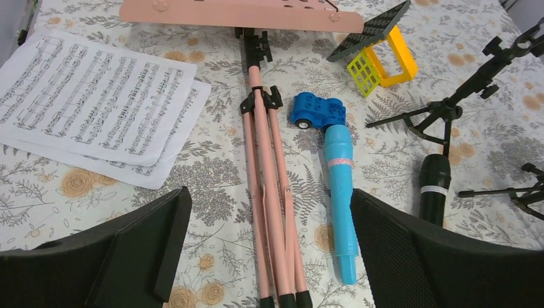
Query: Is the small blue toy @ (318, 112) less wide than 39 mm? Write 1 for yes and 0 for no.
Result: 0
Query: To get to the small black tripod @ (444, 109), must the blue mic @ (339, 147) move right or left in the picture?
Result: right
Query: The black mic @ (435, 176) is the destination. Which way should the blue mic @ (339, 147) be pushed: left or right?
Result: right
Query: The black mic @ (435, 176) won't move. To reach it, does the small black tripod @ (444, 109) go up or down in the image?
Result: down
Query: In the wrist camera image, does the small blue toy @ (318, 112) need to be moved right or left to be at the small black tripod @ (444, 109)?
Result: right
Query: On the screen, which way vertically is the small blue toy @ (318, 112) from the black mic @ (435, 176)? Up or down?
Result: up
